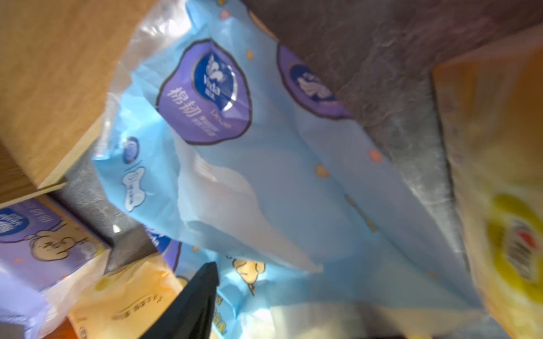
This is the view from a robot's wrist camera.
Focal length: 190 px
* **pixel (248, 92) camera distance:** 0.075m
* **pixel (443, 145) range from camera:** 0.096m
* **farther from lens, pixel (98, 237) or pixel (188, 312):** Pixel (98, 237)
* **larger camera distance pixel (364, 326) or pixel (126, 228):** Pixel (126, 228)
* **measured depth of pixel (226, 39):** 0.075m
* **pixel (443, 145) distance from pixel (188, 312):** 0.134m
